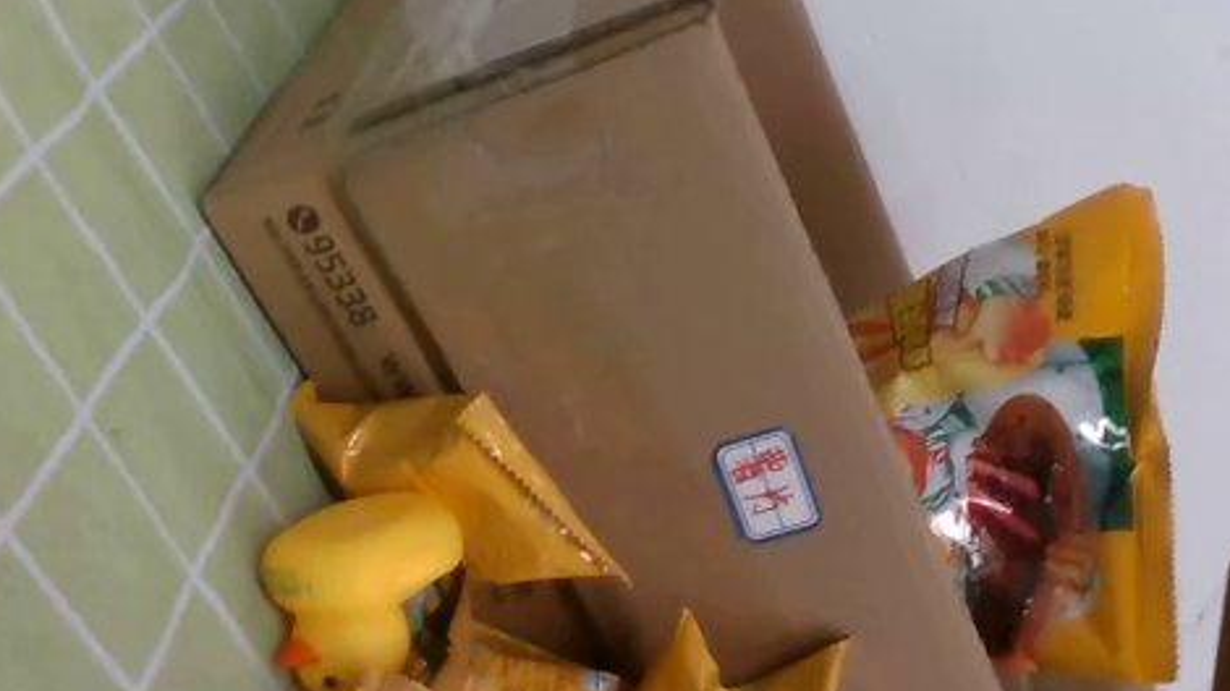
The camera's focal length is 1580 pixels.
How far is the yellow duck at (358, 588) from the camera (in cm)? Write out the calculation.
Real size ≈ 4.7 cm
Edge pixels: (293, 628), (459, 529)
Apparent size = √((459 - 293)² + (628 - 529)²) = 193 px
Depth = focal length × real size / apparent size = 1580 × 4.7 / 193 = 38.5 cm
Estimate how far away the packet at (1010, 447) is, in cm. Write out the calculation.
Real size ≈ 14.5 cm
Edge pixels: (1003, 238), (1019, 667)
Apparent size = √((1019 - 1003)² + (667 - 238)²) = 429 px
Depth = focal length × real size / apparent size = 1580 × 14.5 / 429 = 53.4 cm
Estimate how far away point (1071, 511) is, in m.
0.507
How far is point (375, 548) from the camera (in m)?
0.393
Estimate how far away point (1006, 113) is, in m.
0.636
